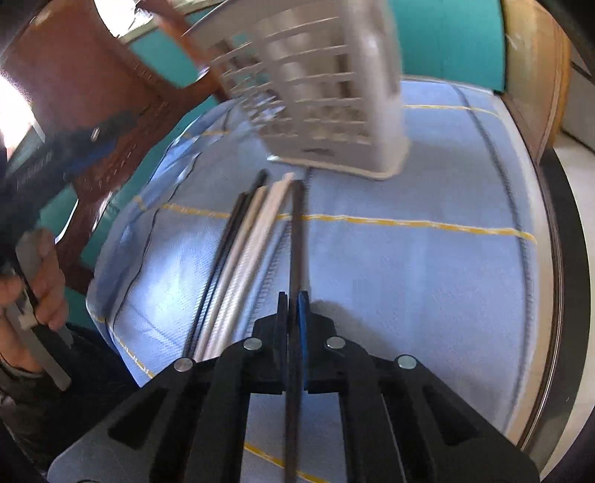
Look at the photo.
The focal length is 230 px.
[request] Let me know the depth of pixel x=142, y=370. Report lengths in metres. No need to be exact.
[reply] 0.14 m.
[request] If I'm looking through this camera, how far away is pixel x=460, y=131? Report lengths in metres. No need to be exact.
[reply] 0.15 m.
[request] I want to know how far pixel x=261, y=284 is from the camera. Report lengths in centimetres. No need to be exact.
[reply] 14 cm.
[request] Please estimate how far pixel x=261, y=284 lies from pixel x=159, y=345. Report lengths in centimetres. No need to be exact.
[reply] 10 cm.
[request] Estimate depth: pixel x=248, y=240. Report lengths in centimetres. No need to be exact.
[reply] 17 cm.
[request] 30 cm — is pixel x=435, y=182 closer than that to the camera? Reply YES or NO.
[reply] YES.
